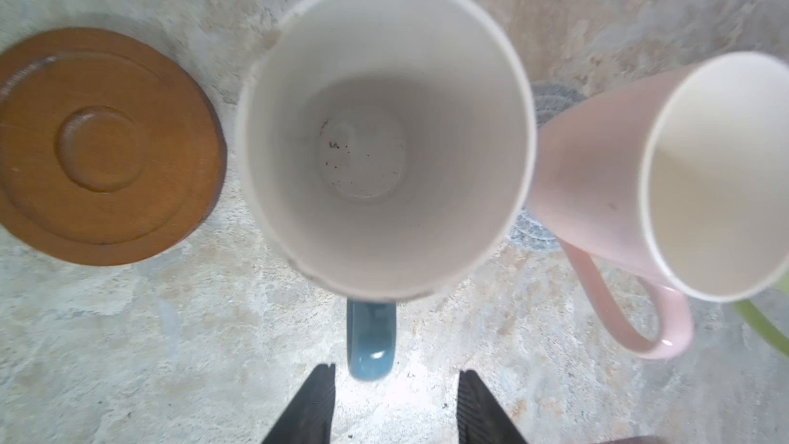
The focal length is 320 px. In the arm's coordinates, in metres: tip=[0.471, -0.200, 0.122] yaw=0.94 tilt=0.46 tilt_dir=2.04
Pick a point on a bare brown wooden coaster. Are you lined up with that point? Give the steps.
Bare brown wooden coaster: at (94, 146)
Spot straight below the gripper: (392, 347)
Offset right in the picture ≈ -0.135 m
Offset up in the picture ≈ 0.068 m
Picture right, in the arm's axes = (cos(yaw), sin(yaw)) = (cos(0.94), sin(0.94)) = (0.590, 0.808)
Picture up, in the arm's axes = (-sin(yaw), cos(yaw)) = (-0.808, 0.590)
Move = offset right × picture right + offset up × picture up = -0.135 × (0.590, 0.808) + 0.068 × (-0.808, 0.590) = (-0.135, -0.069) m
New position = tip + move = (0.471, -0.200) + (-0.135, -0.069) = (0.336, -0.269) m
Distance to move = √((-0.135)² + (-0.069)²) = 0.152 m
Lined up (within 0.02 m)? 0.152 ≥ 0.02, so no
